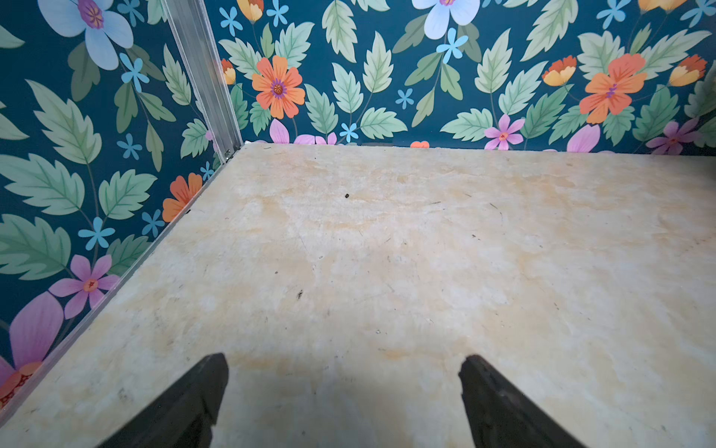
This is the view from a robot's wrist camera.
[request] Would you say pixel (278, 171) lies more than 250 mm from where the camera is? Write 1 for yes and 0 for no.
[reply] 1
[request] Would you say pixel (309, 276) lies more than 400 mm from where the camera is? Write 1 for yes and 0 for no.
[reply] 0
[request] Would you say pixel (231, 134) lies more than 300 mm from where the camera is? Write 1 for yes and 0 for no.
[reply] 1
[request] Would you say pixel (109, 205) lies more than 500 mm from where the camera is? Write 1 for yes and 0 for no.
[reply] 0
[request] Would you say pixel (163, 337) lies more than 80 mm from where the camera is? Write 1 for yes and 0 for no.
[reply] 1
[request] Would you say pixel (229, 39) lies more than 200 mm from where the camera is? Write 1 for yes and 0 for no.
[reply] 1
